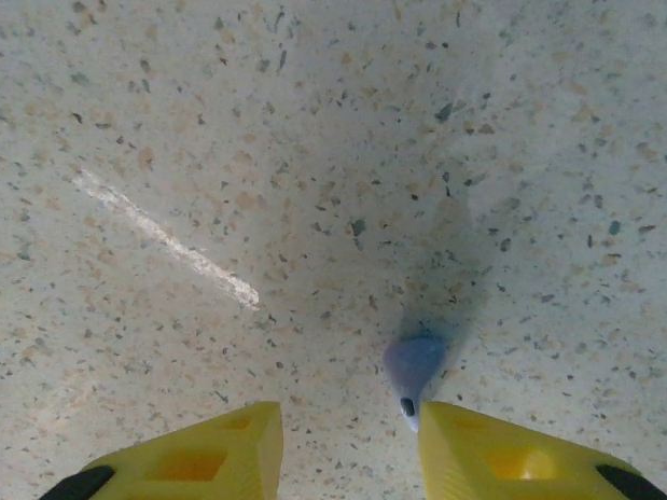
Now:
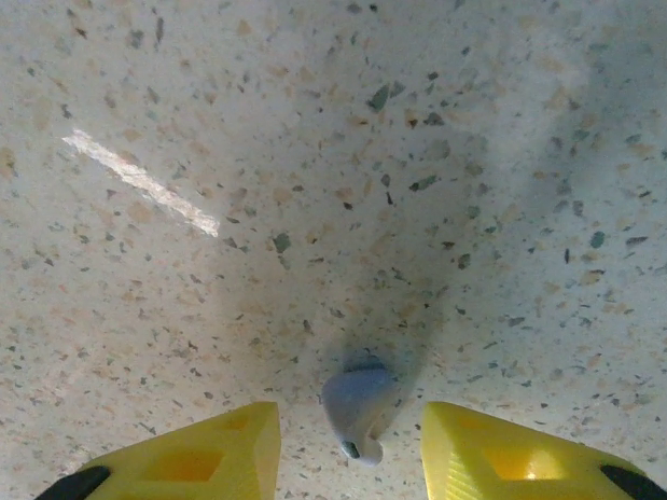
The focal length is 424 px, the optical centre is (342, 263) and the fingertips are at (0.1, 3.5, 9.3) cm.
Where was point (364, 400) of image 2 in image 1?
[414, 371]
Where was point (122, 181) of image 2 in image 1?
[235, 175]
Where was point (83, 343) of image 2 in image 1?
[178, 315]
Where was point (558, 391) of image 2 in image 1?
[582, 364]
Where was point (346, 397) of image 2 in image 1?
[403, 362]
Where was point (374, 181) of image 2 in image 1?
[437, 177]
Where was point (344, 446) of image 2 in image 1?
[393, 416]
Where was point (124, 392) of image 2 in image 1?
[206, 362]
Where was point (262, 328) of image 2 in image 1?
[333, 302]
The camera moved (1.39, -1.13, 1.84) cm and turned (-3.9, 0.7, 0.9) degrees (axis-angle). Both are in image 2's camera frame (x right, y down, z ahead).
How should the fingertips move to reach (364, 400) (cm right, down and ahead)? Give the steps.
In image 1: (414, 371)
Lens distortion: small
Without the rotation = (414, 371) rotated by (3.9, -0.7, -0.9) degrees = (409, 339)
Shift in y = 339 - 400 = -61 px
Pixels from centre = 339 - 263 = 76 px
Depth = (focal length * move down - pixels from centre * move ahead) / shift = (424 * (-1.13) - 76 * 1.84) / (-61) = (-479.12 - 139.84) / (-61) = -618.96 / (-61) = 10.1 cm
Right of the camera = (x - centre x) * depth / focal length = (364 - 342) * 10.1 / 424 = 0.5 cm
Down from the camera = (y - centre y) * depth / focal length = (400 - 263) * 10.1 / 424 = 3.3 cm
From the fingertips = (right, down, depth) - fingertips = (0.5, 3.3, 10.1) - (0.1, 3.5, 9.3) = (0.4, -0.2, 0.8) cm
If I closed now, would that point be between the fingertips? maybe
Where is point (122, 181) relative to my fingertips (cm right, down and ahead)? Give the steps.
In image 1: (235, 175)
Lens distortion: small
Without the rotation = (235, 175) rotated by (3.9, -0.7, -0.9) degrees = (226, 146)
Shift in x = 226 - 122 = 104 px
Pixels from centre = 226 - 342 = -116 px
Depth = (focal length * move right - pixels from centre * move ahead) / shift = (424 * 1.39 - (-116) * 1.84) / 104 = (589.36 - (-213.44)) / 104 = 802.8 / 104 = 7.7 cm
Right of the camera = (x - centre x) * depth / focal length = (122 - 342) * 7.7 / 424 = -4.0 cm
Down from the camera = (y - centre y) * depth / focal length = (181 - 263) * 7.7 / 424 = -1.5 cm
From the fingertips = (right, down, depth) - fingertips = (-4.0, -1.5, 7.7) - (0.1, 3.5, 9.3) = (-4.1, -5.0, -1.6) cm
If I closed now, would that point be between the fingertips? no
